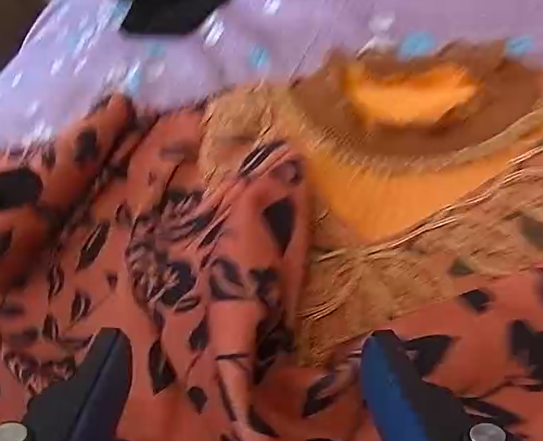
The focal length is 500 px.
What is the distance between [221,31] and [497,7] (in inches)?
10.51

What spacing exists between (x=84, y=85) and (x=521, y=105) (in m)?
0.447

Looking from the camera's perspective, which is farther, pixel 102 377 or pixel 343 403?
pixel 343 403

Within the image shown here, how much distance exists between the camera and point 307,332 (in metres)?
0.219

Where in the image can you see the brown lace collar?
(411, 128)

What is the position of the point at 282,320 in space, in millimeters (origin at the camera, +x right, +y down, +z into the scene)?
(5, 43, 213)

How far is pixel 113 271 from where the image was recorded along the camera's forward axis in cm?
27.7

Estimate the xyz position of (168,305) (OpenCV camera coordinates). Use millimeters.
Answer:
(-48, 41, 232)

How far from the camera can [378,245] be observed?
9.24 inches

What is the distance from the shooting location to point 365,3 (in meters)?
0.401

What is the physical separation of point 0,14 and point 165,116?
3.350 feet

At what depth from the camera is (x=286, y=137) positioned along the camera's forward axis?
30.5 centimetres

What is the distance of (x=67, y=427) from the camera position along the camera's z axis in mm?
79

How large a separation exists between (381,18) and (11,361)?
36.6cm

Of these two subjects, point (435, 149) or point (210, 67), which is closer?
point (435, 149)

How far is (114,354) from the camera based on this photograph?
0.105m

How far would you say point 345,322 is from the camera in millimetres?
216

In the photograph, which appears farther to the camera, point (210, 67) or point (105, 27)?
point (105, 27)
